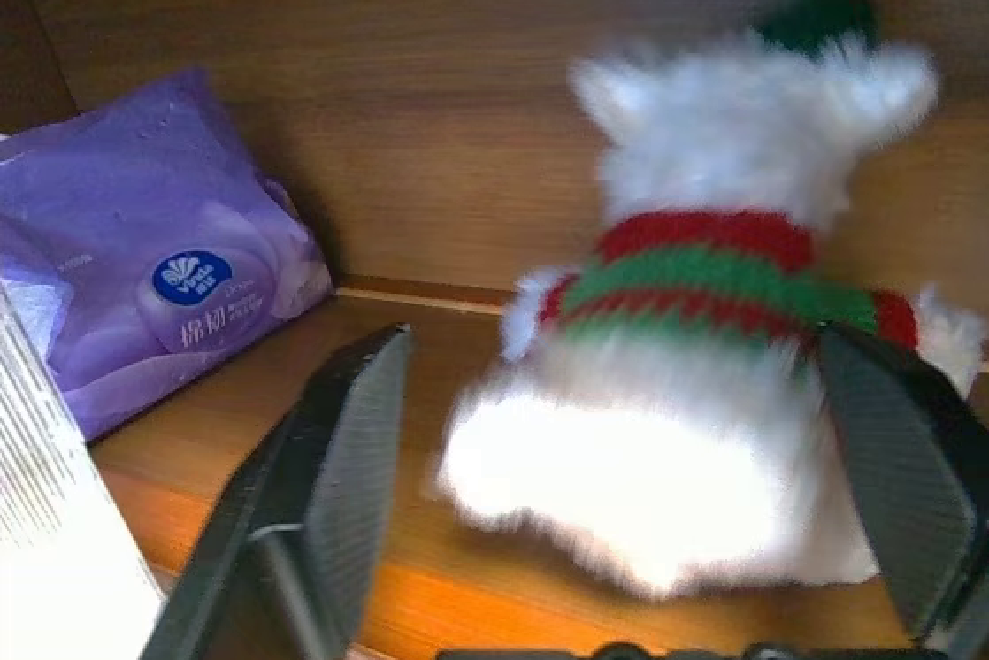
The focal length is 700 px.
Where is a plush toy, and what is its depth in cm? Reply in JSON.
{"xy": [708, 344], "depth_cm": 12.1}
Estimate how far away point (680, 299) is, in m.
0.128
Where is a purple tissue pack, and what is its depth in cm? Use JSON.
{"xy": [151, 275], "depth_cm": 24.9}
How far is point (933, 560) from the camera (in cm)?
7.9
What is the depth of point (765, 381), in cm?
11.8
